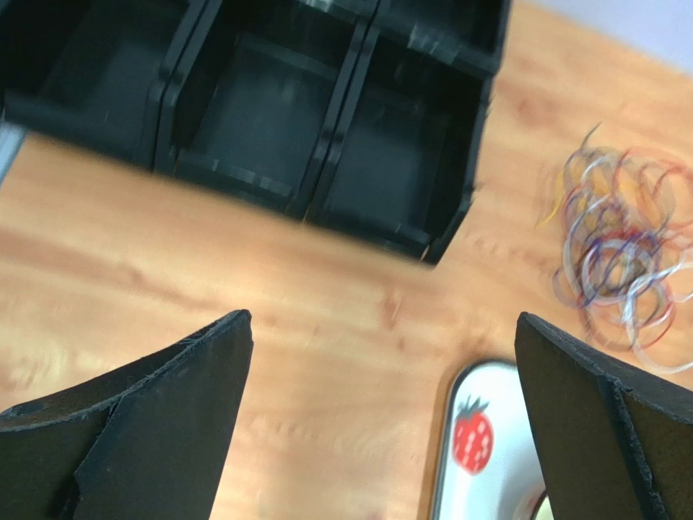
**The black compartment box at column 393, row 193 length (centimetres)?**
About 17.5 cm.

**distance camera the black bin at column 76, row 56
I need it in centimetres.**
Its depth is about 39.0 cm.

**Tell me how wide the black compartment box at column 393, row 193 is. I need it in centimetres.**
About 11.8 cm, judging by the image.

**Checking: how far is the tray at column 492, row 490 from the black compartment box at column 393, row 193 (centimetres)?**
Looks like 27.9 cm.

